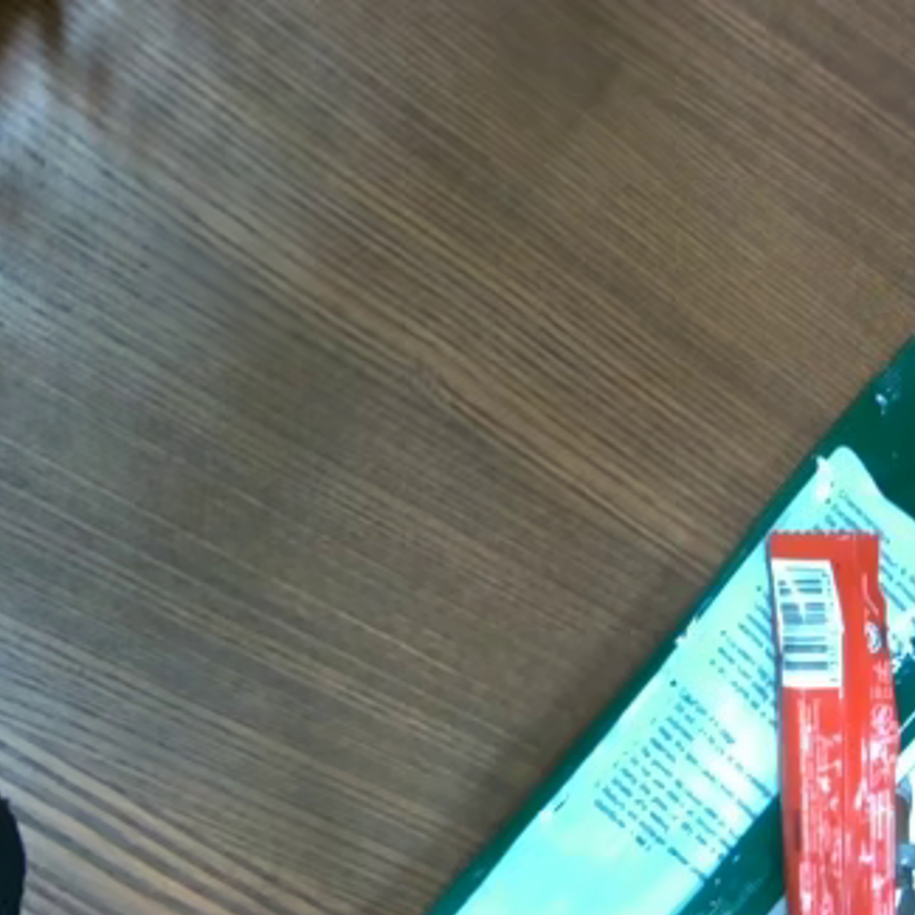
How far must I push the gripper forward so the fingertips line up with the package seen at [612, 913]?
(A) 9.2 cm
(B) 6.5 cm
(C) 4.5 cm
A
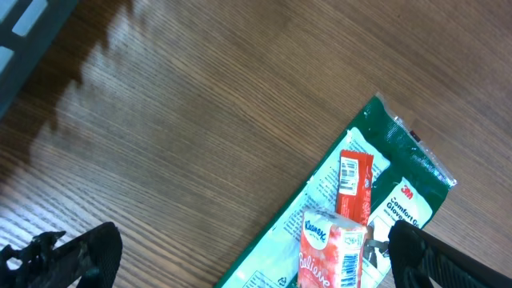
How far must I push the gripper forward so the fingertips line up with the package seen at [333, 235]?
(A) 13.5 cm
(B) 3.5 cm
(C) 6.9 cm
C
